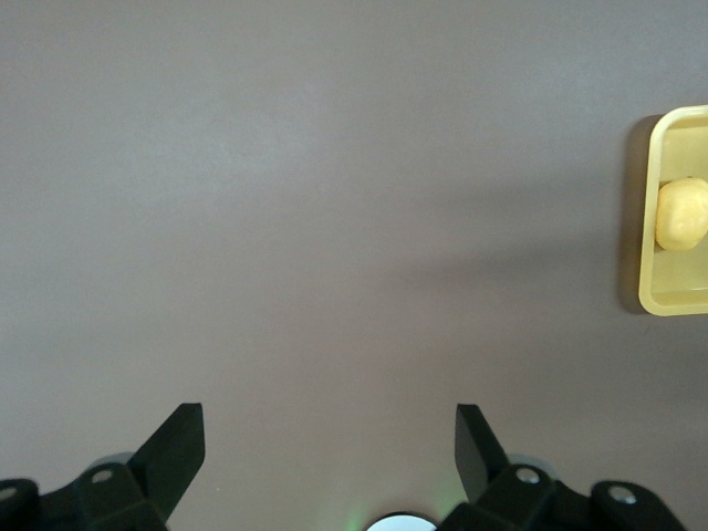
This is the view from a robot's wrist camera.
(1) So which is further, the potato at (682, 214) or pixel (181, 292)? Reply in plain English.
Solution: Pixel (181, 292) lies farther out.
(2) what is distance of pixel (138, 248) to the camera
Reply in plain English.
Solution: Somewhere near 0.587 m.
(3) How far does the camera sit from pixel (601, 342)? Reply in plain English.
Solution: 0.589 m, roughly.
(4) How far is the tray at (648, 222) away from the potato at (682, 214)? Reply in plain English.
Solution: My estimate is 0.035 m.
